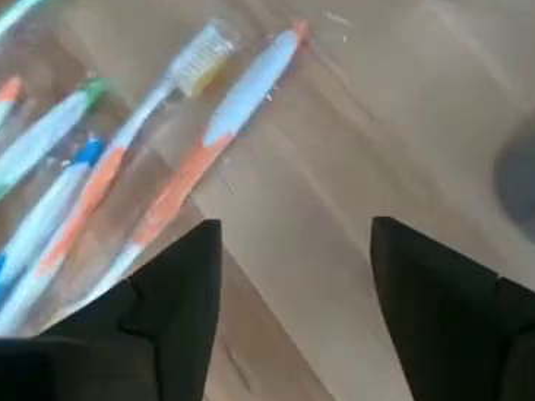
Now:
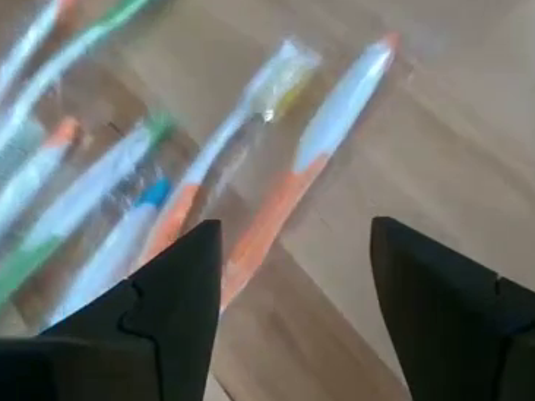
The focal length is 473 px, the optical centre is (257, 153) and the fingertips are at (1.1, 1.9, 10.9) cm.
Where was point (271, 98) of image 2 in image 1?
[191, 78]
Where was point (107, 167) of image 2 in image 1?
[48, 128]
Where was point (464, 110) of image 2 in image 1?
[351, 98]
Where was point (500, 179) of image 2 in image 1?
[371, 161]
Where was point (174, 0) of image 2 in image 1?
out of view
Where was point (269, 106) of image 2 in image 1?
[189, 84]
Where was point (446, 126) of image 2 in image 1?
[336, 111]
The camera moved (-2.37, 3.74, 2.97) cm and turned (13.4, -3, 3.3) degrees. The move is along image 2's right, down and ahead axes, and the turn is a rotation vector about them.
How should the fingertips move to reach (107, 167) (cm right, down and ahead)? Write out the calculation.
Match in image 1: (48, 128)
Lens distortion: small
Without the rotation = (48, 128) rotated by (-13.4, 3, -3.3) degrees = (76, 250)
Parallax in y = 250 - 167 = 83 px
Pixels from centre = 250 - 153 = 97 px
Depth = (focal length * move down - pixels from centre * move ahead) / parallax = (473 * 3.74 - 97 * 2.97) / 83 = (1769.02 - 288.09) / 83 = 1480.93 / 83 = 17.8 cm
Right of the camera = (x - centre x) * depth / focal length = (107 - 257) * 17.8 / 473 = -5.6 cm
Down from the camera = (y - centre y) * depth / focal length = (167 - 153) * 17.8 / 473 = 0.5 cm
Offset = (right, down, depth) - fingertips = (-5.6, 0.5, 17.8) - (1.1, 1.9, 10.9) = (-6.7, -1.4, 6.9) cm
If I closed now, would that point be between the fingertips? no
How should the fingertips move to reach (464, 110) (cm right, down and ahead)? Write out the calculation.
Match in image 1: (351, 98)
Lens distortion: small
Without the rotation = (351, 98) rotated by (-13.4, 3, -3.3) degrees = (377, 203)
Parallax in y = 203 - 110 = 93 px
Pixels from centre = 203 - 153 = 50 px
Depth = (focal length * move down - pixels from centre * move ahead) / parallax = (473 * 3.74 - 50 * 2.97) / 93 = (1769.02 - 148.5) / 93 = 1620.52 / 93 = 17.4 cm
Right of the camera = (x - centre x) * depth / focal length = (464 - 257) * 17.4 / 473 = 7.6 cm
Down from the camera = (y - centre y) * depth / focal length = (110 - 153) * 17.4 / 473 = -1.6 cm
Offset = (right, down, depth) - fingertips = (7.6, -1.6, 17.4) - (1.1, 1.9, 10.9) = (6.5, -3.5, 6.5) cm
If I closed now, would that point be between the fingertips? no
